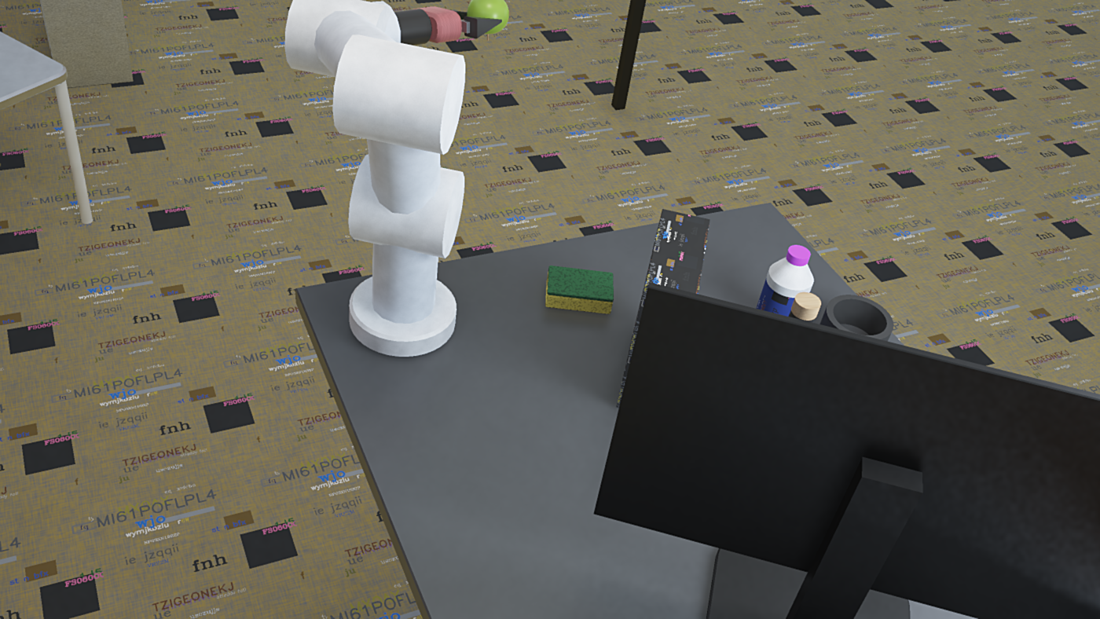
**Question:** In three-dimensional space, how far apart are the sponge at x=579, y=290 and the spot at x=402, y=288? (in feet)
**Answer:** 0.9

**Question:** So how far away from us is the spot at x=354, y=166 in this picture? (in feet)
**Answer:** 10.8

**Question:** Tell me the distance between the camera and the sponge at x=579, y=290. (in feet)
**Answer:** 5.0

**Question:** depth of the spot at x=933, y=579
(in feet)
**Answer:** 3.5

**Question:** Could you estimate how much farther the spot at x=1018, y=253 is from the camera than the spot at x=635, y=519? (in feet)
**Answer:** 7.4

